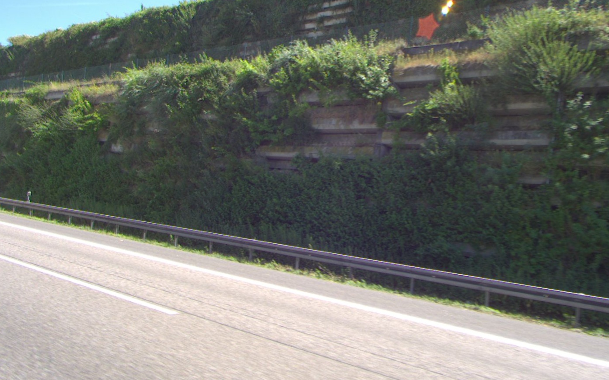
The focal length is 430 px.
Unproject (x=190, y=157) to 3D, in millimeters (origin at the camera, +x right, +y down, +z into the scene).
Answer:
(-5688, -1514, 21916)

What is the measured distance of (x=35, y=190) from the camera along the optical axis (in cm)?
2824

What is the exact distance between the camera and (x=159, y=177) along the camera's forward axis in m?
22.7

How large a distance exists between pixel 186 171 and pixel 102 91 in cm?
1090

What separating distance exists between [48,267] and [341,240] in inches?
385

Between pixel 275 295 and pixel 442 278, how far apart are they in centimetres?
497

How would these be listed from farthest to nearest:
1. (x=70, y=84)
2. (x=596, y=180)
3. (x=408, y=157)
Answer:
1. (x=70, y=84)
2. (x=408, y=157)
3. (x=596, y=180)

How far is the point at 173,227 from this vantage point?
1711 centimetres

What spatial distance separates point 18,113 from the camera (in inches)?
1349

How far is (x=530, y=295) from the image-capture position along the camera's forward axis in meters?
10.0

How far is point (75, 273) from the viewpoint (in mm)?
8526

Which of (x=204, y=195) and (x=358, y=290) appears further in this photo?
(x=204, y=195)

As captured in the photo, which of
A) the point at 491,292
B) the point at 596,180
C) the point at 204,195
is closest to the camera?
the point at 491,292

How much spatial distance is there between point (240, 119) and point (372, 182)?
723 cm

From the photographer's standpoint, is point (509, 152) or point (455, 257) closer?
point (455, 257)

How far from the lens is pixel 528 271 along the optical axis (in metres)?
12.1

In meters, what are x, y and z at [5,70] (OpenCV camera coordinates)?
(-33.45, -12.79, 50.27)

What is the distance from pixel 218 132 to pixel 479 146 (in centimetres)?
1199

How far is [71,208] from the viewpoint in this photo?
79.7 feet

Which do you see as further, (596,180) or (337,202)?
(337,202)

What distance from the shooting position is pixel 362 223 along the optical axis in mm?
15533

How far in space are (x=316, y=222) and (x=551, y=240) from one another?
7918mm

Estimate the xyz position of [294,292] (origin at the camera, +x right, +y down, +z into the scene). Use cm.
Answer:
(-24, 231, 990)
